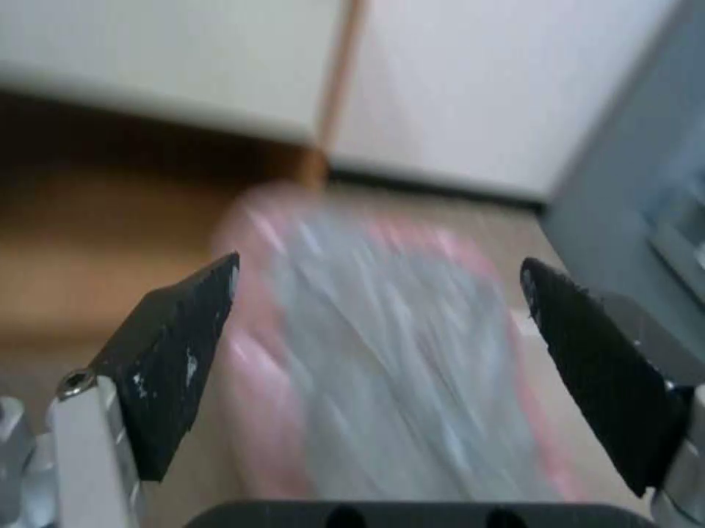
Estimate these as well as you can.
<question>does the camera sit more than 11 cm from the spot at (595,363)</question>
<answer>No.</answer>
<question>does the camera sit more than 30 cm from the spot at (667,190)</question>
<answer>Yes.</answer>
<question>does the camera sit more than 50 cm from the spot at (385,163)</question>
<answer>Yes.</answer>
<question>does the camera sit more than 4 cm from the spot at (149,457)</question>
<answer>Yes.</answer>
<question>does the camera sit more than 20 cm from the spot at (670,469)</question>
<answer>No.</answer>
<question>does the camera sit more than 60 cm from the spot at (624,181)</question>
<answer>Yes.</answer>
